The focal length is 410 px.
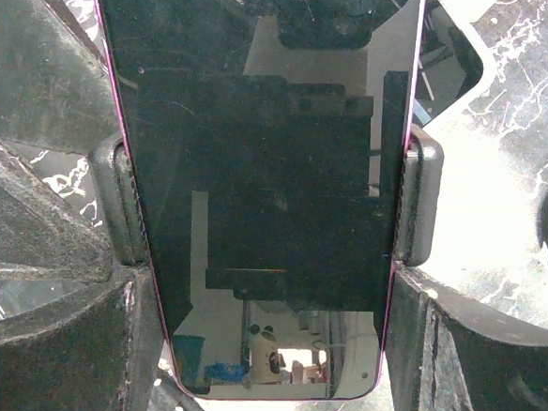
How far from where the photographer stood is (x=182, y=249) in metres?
0.110

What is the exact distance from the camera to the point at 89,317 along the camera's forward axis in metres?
0.088

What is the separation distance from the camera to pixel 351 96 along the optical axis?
0.299ft

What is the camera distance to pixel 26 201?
9.1 cm

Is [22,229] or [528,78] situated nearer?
[22,229]

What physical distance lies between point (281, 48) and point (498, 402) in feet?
0.252

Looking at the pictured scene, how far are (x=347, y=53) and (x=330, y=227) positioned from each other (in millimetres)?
42

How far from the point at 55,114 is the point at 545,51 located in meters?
0.394

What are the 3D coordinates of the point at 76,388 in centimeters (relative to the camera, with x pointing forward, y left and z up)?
(8.2, 3.9, -3.6)

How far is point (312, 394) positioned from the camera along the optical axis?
12.9 cm

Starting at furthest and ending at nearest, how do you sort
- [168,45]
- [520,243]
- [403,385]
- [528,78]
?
[528,78]
[520,243]
[403,385]
[168,45]

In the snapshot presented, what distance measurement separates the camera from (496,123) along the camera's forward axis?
1.111ft

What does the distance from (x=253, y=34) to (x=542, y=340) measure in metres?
0.079

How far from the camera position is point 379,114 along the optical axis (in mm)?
92

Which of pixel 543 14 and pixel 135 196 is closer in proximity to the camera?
pixel 135 196

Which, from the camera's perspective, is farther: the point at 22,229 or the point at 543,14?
the point at 543,14

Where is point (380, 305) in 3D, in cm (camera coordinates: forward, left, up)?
(11.4, -3.1, -2.9)

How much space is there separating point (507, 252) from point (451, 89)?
152 millimetres

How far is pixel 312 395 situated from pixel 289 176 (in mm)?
74

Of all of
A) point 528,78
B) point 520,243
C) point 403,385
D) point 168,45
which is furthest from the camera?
point 528,78

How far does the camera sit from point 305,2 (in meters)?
0.083

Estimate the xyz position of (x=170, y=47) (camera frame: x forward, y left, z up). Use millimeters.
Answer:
(89, 22, 34)

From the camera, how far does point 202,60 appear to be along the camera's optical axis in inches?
3.52
